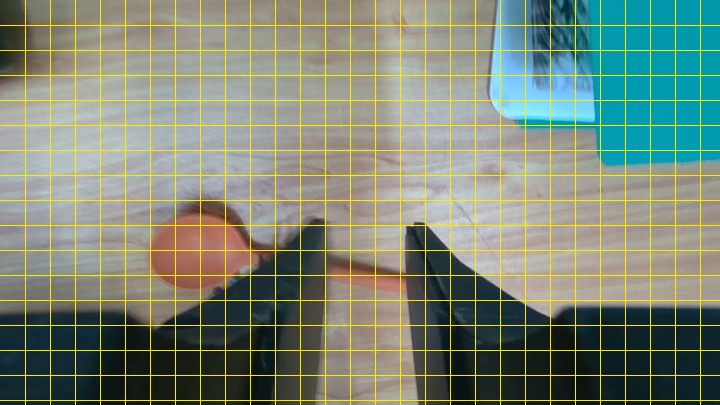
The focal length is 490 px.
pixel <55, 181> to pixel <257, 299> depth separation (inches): 6.0
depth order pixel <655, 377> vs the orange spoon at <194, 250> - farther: orange spoon at <194, 250>
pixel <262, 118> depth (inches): 9.0
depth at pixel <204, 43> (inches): 8.6
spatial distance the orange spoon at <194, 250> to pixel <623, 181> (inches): 8.3
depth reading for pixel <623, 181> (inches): 9.3
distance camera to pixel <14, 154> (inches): 9.3
